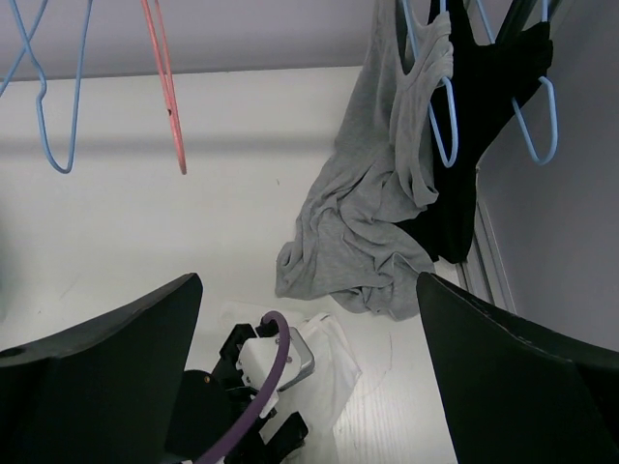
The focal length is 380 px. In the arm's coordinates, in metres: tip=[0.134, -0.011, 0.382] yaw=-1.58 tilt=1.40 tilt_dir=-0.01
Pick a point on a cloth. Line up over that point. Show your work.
Cloth: at (349, 255)
Where the gripper would land: (317, 396)
Offset right in the picture ≈ 0.048 m
Offset up in the picture ≈ 0.186 m
Picture right, in the arm's axes = (cos(yaw), sin(yaw)) = (cos(-1.58), sin(-1.58)) = (-0.009, -1.000)
Picture up, in the arm's axes = (-sin(yaw), cos(yaw)) = (1.000, -0.009)
Move = offset right × picture right + offset up × picture up = 0.048 × (-0.009, -1.000) + 0.186 × (1.000, -0.009) = (0.186, -0.050) m
Goal = tip + move = (0.134, -0.011) + (0.186, -0.050) = (0.320, -0.061) m
Distance to move = √(0.186² + (-0.050)²) = 0.193 m
Lined up to begin with (within 0.02 m)? 0.193 ≥ 0.02, so no
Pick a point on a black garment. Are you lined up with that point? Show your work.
Black garment: at (495, 72)
Where the gripper would land: (317, 396)
Offset right in the picture ≈ 0.149 m
Offset up in the picture ≈ 0.205 m
Picture right, in the arm's axes = (cos(yaw), sin(yaw)) = (cos(-1.58), sin(-1.58)) = (-0.009, -1.000)
Picture up, in the arm's axes = (-sin(yaw), cos(yaw)) = (1.000, -0.009)
Move = offset right × picture right + offset up × picture up = 0.149 × (-0.009, -1.000) + 0.205 × (1.000, -0.009) = (0.204, -0.151) m
Goal = tip + move = (0.134, -0.011) + (0.204, -0.151) = (0.338, -0.162) m
Distance to move = √(0.204² + (-0.151)²) = 0.254 m
Lined up (within 0.02 m)? 0.254 ≥ 0.02, so no
